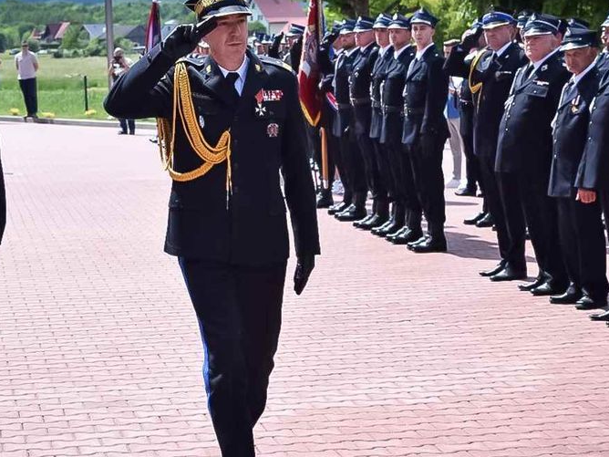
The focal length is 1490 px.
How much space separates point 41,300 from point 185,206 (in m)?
5.84

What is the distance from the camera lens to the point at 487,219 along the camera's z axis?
15.8 metres

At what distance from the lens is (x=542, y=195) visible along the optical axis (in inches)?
456

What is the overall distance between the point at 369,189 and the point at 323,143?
1.11 metres

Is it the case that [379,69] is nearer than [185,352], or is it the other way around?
[185,352]

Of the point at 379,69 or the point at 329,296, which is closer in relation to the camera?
the point at 329,296

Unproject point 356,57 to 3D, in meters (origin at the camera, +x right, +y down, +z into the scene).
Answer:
(0.56, -1.83, 15.94)

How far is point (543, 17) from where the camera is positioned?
1148 centimetres

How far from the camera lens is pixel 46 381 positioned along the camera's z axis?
8764mm

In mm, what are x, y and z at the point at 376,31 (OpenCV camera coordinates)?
(741, -2012, 15236)

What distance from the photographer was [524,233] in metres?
11.9

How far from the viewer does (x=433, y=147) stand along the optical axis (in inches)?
541

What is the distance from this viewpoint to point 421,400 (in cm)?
810

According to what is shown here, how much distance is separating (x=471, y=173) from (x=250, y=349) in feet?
40.1

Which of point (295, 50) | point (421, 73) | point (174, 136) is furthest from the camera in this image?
point (295, 50)

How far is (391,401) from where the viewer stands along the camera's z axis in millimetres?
8091

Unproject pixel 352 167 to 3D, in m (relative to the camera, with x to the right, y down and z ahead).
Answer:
(0.53, -0.68, 16.56)

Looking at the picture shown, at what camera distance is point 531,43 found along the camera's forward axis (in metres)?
11.4

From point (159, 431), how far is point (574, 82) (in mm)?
4575

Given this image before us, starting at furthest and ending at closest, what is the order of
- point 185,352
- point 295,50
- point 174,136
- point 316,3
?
point 295,50
point 316,3
point 185,352
point 174,136

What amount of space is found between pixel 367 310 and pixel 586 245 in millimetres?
1658

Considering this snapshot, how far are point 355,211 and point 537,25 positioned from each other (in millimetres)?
5704

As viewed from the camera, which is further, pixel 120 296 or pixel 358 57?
pixel 358 57
